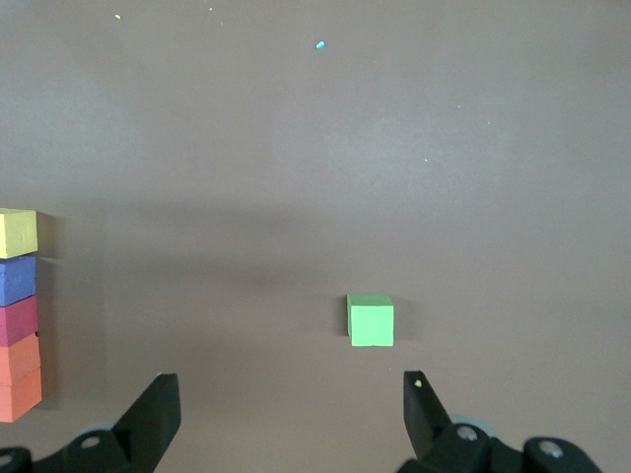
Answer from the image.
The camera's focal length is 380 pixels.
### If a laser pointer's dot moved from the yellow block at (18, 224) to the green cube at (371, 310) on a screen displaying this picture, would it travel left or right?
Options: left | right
right

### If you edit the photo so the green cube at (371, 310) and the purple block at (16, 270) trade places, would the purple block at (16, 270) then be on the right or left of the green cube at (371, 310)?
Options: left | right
right

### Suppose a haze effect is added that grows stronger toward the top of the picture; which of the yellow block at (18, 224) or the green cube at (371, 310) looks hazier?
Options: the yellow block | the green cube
the yellow block

